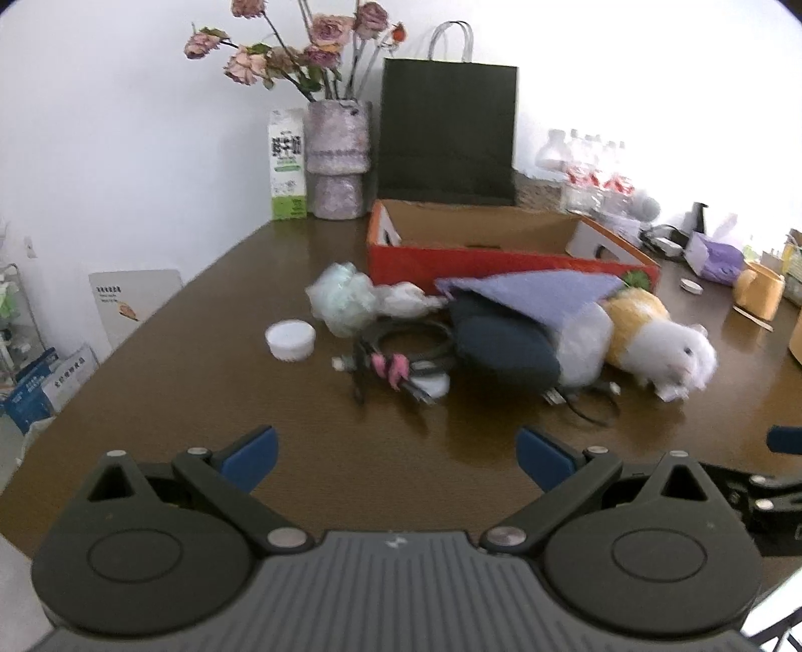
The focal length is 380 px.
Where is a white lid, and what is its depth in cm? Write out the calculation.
Position in the image: (290, 340)
Edge pixels: (265, 341), (315, 341)
Apparent size = 315 - 265 = 50 px
Real size ~ 4.2 cm
Distance from the camera = focal length * real size / apparent size = 380 * 4.2 / 50 = 31.9 cm
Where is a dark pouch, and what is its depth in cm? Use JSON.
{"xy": [502, 346], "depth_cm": 24.2}
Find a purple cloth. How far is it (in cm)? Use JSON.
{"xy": [532, 291], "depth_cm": 27.2}
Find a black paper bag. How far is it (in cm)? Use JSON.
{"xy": [446, 136], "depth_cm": 61.6}
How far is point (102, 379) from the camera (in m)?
0.27
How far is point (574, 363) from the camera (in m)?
0.27
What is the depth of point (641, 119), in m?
0.63
